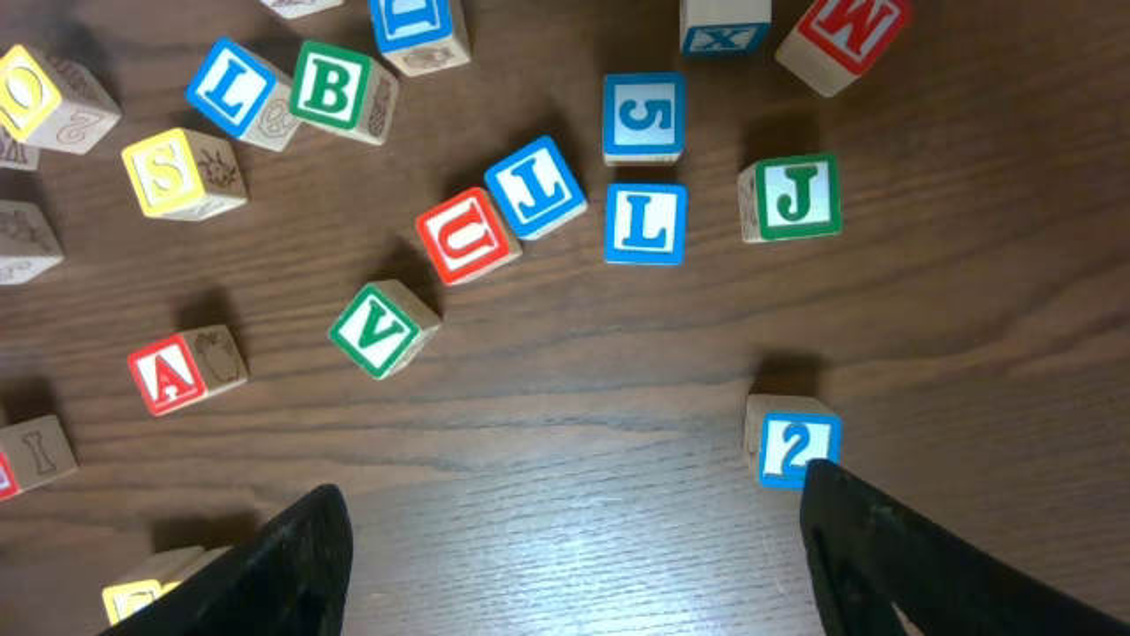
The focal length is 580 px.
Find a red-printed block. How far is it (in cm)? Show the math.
Position in the image: (472, 246)
Edges: (450, 201), (486, 273)
Span in the image = √((486 - 450)² + (273 - 201)²) = 80 px
Real span ≈ 3.2 cm
Depth = focal length · real span / span in the image = 580 · 3.2 / 80 = 23.2 cm
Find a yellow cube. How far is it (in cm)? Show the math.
Position in the image: (182, 168)
Edges: (169, 132), (202, 220)
Span in the image = √((202 - 169)² + (220 - 132)²) = 94 px
Real span ≈ 3.9 cm
Depth = focal length · real span / span in the image = 580 · 3.9 / 94 = 24.1 cm
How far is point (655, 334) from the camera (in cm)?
25.2
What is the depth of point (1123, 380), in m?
0.23
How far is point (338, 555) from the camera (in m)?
0.09
